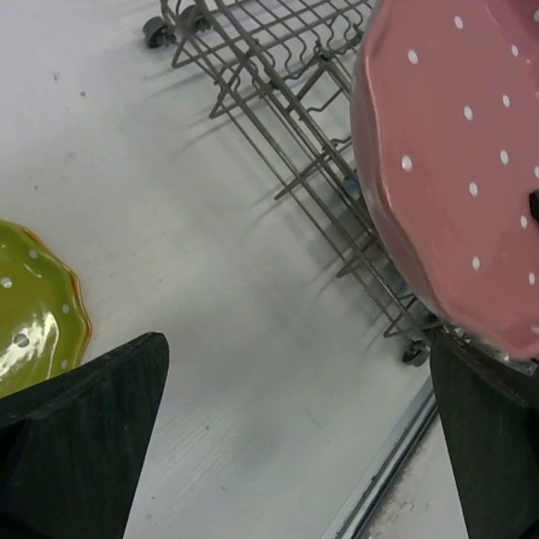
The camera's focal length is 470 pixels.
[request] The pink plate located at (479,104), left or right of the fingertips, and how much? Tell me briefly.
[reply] Around 8.6 centimeters to the right.
